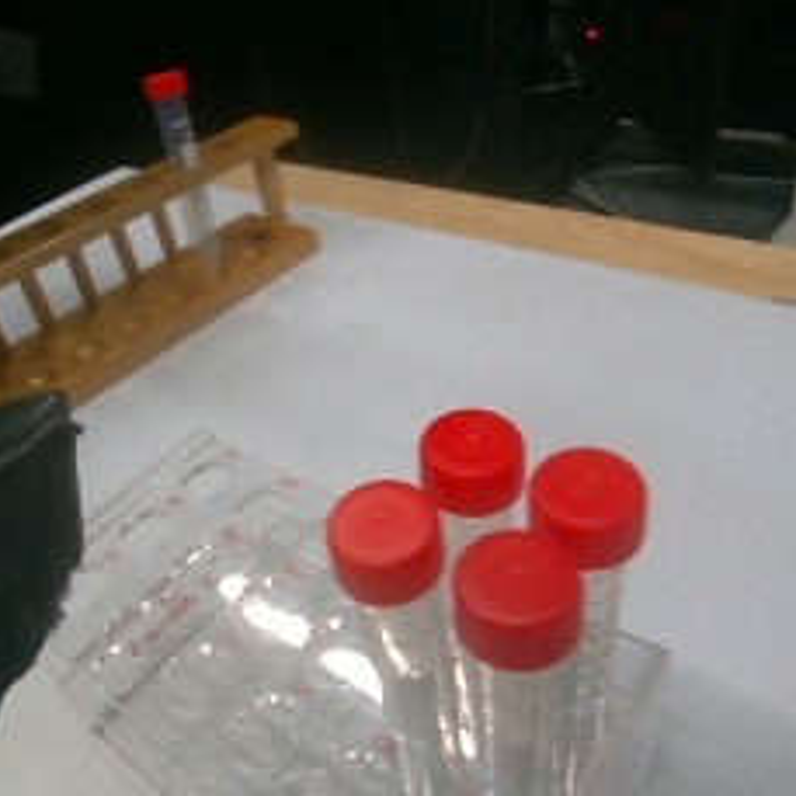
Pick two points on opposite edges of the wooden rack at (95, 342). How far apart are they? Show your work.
True size ≈ 8.9 cm
Edges: (81, 202), (154, 356)
Size in the image = sqrt((154 - 81)^2 + (356 - 202)^2) = 170 px
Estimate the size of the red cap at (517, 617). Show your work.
True size ≈ 2.2 cm
Edges: (517, 530), (517, 669)
Size in the image = 669 - 530 = 139 px
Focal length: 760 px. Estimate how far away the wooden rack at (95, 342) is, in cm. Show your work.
Depth = focal length * true size / size in the image = 760 * 8.9 / 170 = 39.8 cm
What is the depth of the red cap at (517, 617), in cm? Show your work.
Depth = focal length * true size / size in the image = 760 * 2.2 / 139 = 12.0 cm
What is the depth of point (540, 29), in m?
1.871
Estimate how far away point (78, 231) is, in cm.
36.6
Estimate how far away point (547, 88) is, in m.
1.750
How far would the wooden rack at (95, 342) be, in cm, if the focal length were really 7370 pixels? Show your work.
Depth = focal length * true size / size in the image = 7370 * 8.9 / 170 = 385.8 cm
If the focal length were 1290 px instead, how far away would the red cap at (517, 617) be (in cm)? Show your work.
Depth = focal length * true size / size in the image = 1290 * 2.2 / 139 = 20.4 cm
